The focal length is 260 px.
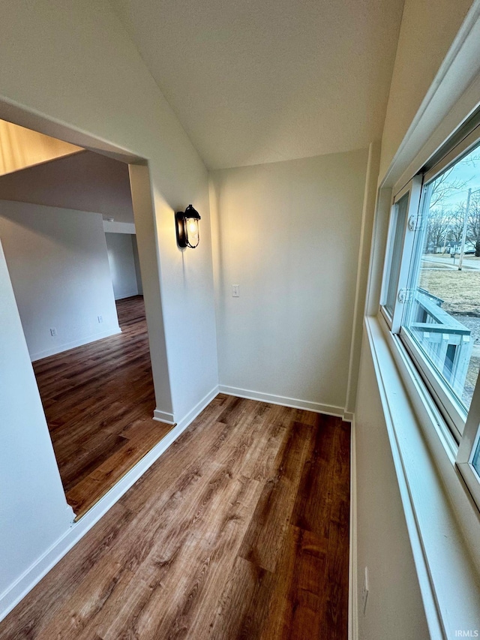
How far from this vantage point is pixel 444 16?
2.16 ft

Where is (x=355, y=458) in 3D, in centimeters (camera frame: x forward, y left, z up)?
(184, -82, -99)

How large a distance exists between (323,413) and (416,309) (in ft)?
5.18

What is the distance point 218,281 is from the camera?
268 cm

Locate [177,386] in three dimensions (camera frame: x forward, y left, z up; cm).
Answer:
(232, 56, -59)

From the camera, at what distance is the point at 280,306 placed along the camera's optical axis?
8.14 ft

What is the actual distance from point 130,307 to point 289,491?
23.8ft

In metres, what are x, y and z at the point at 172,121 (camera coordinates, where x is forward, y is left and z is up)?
(1.98, 0.52, 1.52)

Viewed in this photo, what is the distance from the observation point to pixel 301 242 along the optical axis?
2.27 metres

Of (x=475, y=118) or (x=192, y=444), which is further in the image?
(x=192, y=444)

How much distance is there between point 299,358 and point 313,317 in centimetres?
43

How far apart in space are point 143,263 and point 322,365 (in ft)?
6.01

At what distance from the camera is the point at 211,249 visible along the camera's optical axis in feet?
8.51

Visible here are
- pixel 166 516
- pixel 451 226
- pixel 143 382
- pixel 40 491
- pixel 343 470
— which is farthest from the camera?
pixel 143 382

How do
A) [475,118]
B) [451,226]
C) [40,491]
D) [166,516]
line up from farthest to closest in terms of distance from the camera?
[166,516] > [40,491] > [451,226] > [475,118]

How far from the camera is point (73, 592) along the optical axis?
4.13ft

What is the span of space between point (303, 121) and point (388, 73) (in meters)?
0.53

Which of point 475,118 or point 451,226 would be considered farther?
point 451,226

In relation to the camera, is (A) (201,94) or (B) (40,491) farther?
(A) (201,94)

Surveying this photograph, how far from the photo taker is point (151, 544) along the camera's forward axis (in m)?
1.45

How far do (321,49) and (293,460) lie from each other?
105 inches

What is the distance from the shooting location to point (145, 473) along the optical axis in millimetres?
1931

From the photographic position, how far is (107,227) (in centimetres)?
611
